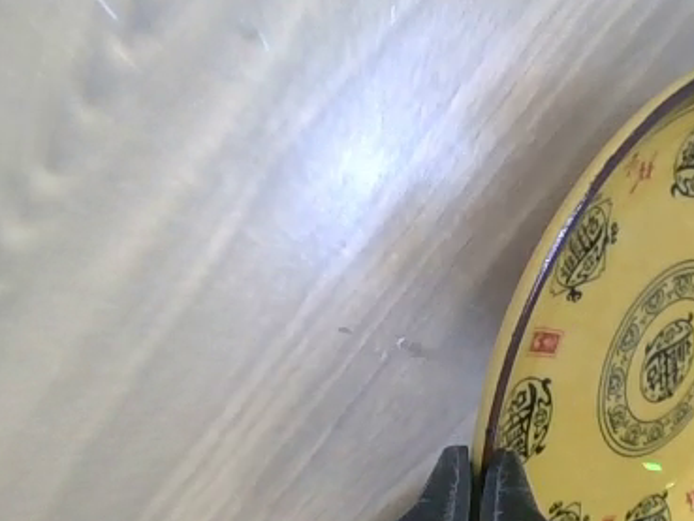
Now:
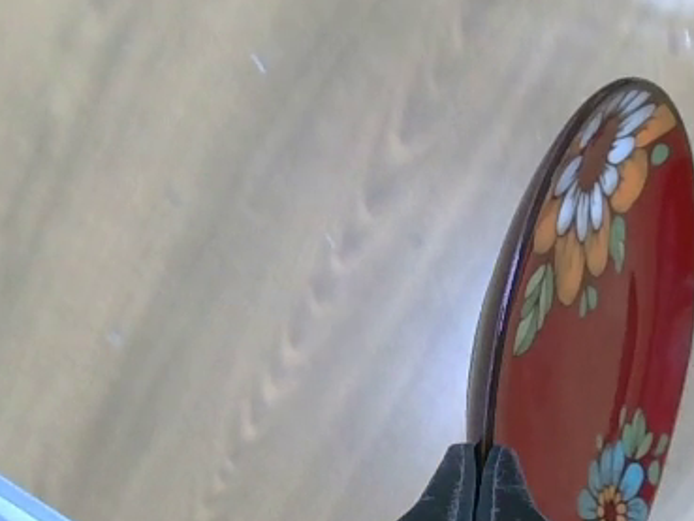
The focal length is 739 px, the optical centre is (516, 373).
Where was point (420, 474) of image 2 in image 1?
[237, 378]
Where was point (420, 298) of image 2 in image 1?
[250, 126]
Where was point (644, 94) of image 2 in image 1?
moved
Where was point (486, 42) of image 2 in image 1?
out of view
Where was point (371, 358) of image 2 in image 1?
[171, 206]
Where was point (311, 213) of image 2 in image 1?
out of view
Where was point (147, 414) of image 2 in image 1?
out of view
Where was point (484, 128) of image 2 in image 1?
out of view
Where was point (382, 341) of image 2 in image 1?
[189, 183]
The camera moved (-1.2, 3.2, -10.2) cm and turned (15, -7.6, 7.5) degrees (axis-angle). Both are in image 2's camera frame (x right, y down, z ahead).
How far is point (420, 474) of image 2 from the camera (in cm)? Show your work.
In image 1: (237, 378)
Lens distortion: small
With the camera's turn undone = (237, 378) rotated by (-15, 7.6, -7.5) degrees = (351, 603)
Parallax in y = 603 - 474 = 129 px
Pixels from centre = 603 - 373 = 230 px
Depth = (focal length × move down - pixels from centre × move ahead) / parallax = (739 × 3.2 - 230 × (-10.2)) / 129 = (2364.8 - (-2346)) / 129 = 4710.8 / 129 = 36.5 cm
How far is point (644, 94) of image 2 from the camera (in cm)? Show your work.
In image 1: it moved, so can't triangulate
Estimated depth ≈ 19.3 cm
